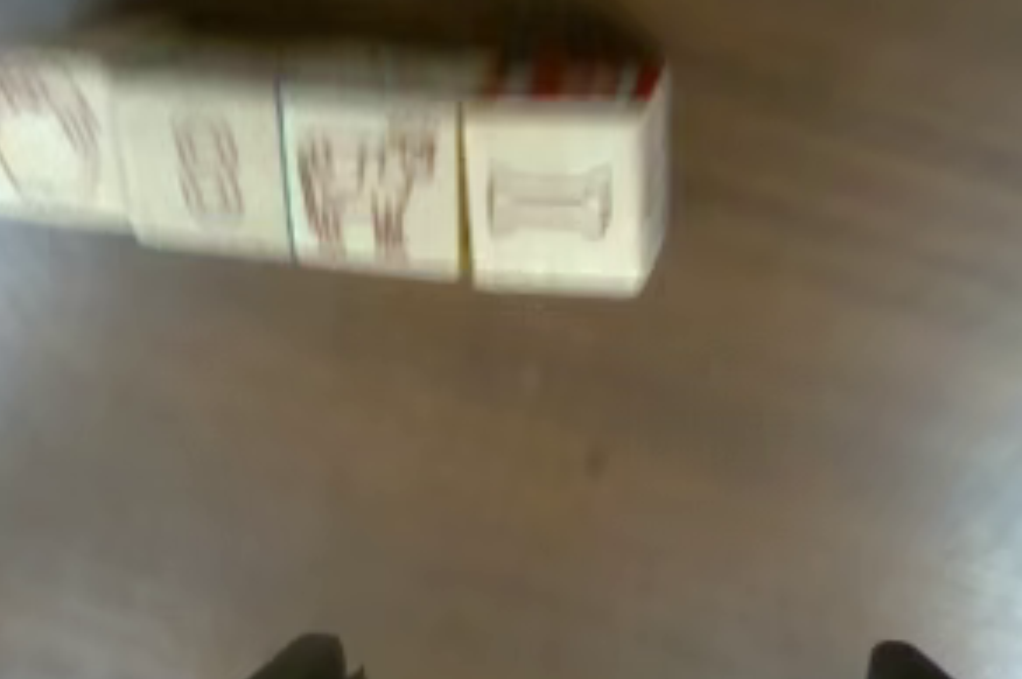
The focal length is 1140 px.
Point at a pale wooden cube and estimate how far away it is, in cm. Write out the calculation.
Pixel: (201, 124)
Opposite edges: (194, 78), (210, 248)
Span in pixels = √((210 − 194)² + (248 − 78)²) = 171 px
Actual span ≈ 2.9 cm
Depth = focal length × actual span ÷ span in pixels = 1140 × 2.9 ÷ 171 = 19.3 cm
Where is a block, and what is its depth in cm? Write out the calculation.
Pixel: (29, 89)
Opposite edges: (34, 47), (42, 222)
Span in pixels = √((42 − 34)² + (222 − 47)²) = 175 px
Actual span ≈ 3.0 cm
Depth = focal length × actual span ÷ span in pixels = 1140 × 3.0 ÷ 175 = 19.5 cm
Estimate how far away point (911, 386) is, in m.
0.22
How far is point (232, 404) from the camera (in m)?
0.25
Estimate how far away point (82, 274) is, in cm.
23.8
